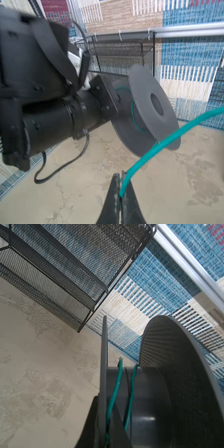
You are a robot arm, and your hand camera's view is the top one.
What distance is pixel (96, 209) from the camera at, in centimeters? Approx. 39.4 centimeters.
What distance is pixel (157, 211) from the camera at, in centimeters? Approx. 35.7 centimeters.
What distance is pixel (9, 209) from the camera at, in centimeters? Approx. 44.8 centimeters.
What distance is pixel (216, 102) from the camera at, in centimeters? Approx. 51.3 centimeters.
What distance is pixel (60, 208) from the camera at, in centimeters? Approx. 41.9 centimeters.
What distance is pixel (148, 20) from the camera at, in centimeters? Approx. 49.1 centimeters.
